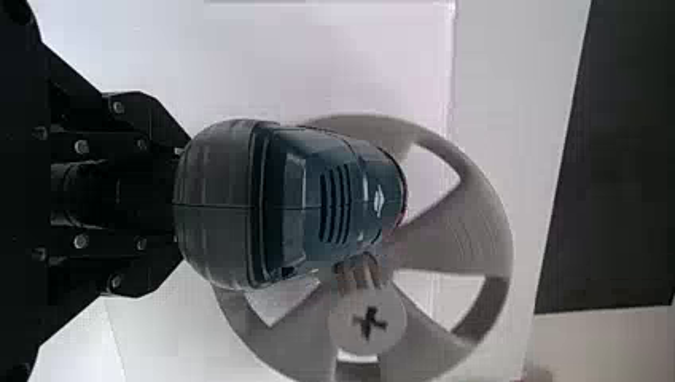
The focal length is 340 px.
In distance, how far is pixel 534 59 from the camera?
921 mm

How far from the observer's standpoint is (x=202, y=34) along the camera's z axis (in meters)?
0.33

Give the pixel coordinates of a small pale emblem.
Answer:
[379, 198]

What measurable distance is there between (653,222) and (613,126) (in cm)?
40.2

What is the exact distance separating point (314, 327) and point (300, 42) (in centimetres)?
28.6

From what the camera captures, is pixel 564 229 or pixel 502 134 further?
pixel 564 229

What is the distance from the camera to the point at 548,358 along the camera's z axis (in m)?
1.33

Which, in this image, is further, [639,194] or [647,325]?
[647,325]

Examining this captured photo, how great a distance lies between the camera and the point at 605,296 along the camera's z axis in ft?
4.09

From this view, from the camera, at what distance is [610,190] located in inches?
43.32

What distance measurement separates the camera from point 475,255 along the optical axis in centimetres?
30.1

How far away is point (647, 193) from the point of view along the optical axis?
111.7cm

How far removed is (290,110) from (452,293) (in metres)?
0.95

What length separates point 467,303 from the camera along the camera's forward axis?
1.11 meters

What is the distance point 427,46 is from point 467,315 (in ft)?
0.91

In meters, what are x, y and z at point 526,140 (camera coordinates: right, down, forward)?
(0.546, -0.151, 0.984)

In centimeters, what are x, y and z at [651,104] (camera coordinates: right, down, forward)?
(94.1, -26.6, 101.7)

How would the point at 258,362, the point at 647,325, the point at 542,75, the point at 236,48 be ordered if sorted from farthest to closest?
the point at 647,325 → the point at 542,75 → the point at 258,362 → the point at 236,48
